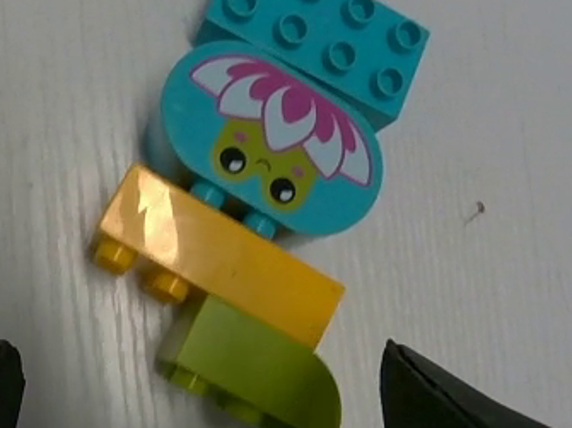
Prompt: For someone standing across from the camera and looking straight back at it, is the yellow brick at (219, 256) to the right or left of the cyan brick at (321, 19)?
Response: right

Prompt: After a horizontal flip of the picture, which one should I tell a viewer is the leftmost, the yellow brick at (219, 256) or the cyan brick at (321, 19)?
Response: the cyan brick

Prompt: Trimming the image from the top edge downward, which of the yellow brick at (219, 256) or the lime brick at (253, 374) stays visible longer?
Response: the lime brick

Prompt: Sliding a ruler held flat across the picture from its bottom edge upward, which of the yellow brick at (219, 256) or the lime brick at (253, 374) does the ruler reach first?
Response: the lime brick

